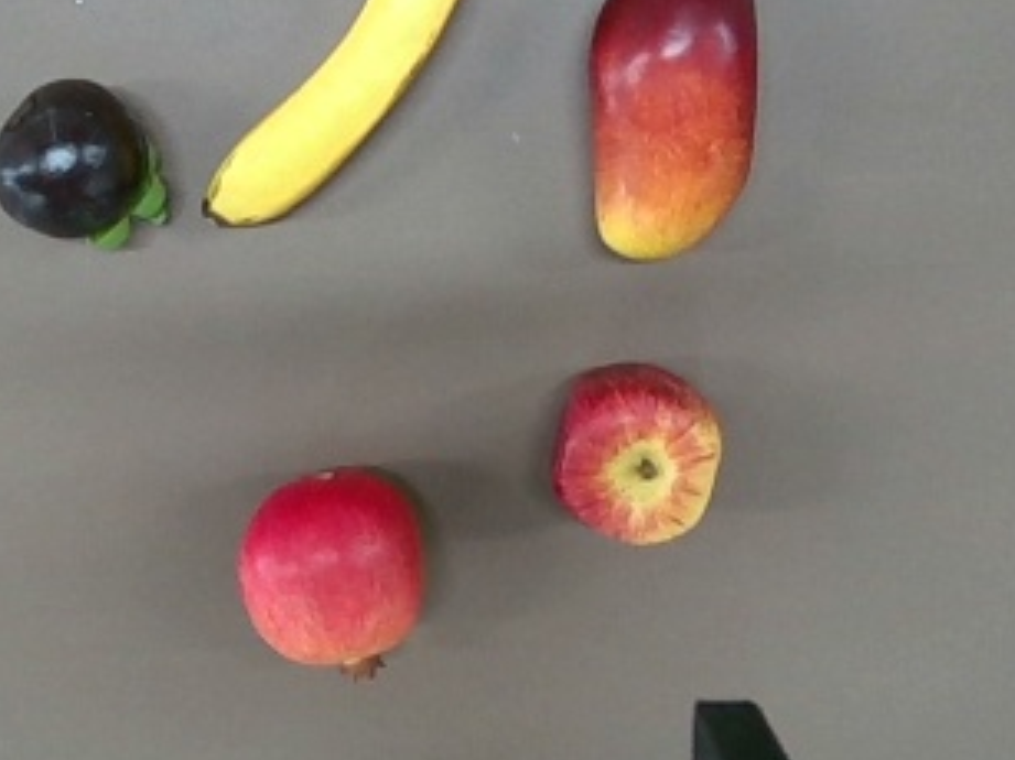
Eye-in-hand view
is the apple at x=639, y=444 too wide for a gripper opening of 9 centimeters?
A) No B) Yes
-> A) No
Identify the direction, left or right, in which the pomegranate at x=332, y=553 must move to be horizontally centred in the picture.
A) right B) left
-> A) right
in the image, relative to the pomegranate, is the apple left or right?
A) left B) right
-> B) right
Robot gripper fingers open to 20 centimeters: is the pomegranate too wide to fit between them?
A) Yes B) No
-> B) No
